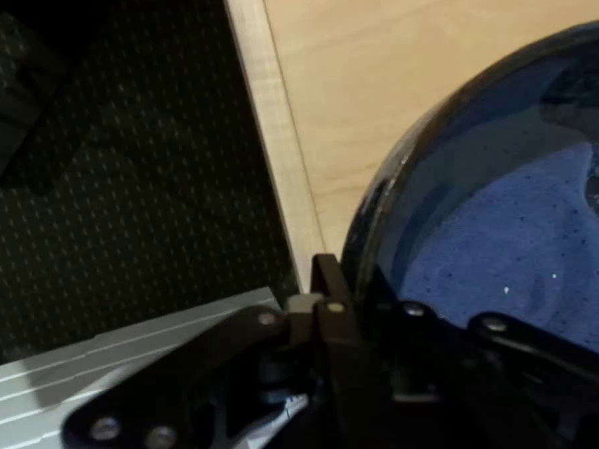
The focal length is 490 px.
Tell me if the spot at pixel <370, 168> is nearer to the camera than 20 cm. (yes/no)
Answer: No
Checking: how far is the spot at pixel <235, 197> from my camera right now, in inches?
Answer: 38.9 in
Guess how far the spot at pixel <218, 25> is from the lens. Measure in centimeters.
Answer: 93.8 cm
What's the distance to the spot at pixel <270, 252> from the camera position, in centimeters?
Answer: 101.8 cm
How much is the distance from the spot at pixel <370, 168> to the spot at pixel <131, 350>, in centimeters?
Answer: 57.8 cm
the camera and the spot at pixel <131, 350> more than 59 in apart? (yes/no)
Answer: No
